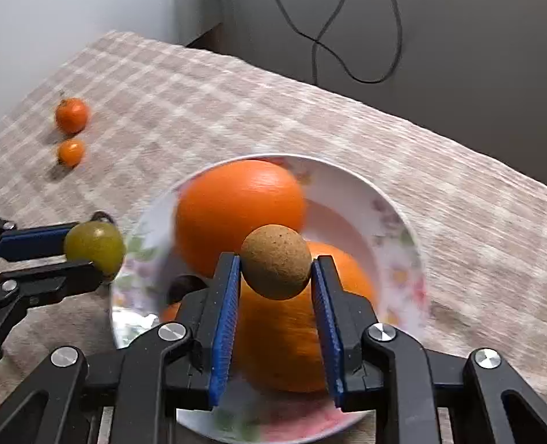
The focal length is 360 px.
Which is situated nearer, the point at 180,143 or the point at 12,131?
the point at 180,143

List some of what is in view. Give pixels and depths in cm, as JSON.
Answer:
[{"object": "small brown fruit", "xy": [275, 253], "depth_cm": 11.9}, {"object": "large oranges", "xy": [241, 208], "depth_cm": 17.4}, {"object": "plate", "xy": [391, 226], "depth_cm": 20.4}]

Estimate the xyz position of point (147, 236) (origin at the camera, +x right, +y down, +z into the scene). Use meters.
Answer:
(-0.078, 0.010, 0.212)

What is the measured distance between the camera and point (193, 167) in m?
0.278

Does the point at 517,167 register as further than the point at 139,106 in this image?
Yes

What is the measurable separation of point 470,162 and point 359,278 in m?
0.179

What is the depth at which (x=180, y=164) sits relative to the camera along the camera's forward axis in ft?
0.918

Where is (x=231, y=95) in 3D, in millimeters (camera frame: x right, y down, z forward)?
(-41, -121, 324)

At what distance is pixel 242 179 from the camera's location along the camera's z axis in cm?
18.0

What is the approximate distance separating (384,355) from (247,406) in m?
0.114

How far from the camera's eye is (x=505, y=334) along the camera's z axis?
0.609ft

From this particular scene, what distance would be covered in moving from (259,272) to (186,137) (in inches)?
8.26

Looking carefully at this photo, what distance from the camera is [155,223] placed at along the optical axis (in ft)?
0.711

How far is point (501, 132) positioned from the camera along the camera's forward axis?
1.611ft

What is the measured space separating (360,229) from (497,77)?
1.372ft

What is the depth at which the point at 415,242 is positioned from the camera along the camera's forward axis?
0.629 ft

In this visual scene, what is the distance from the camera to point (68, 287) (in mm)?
148
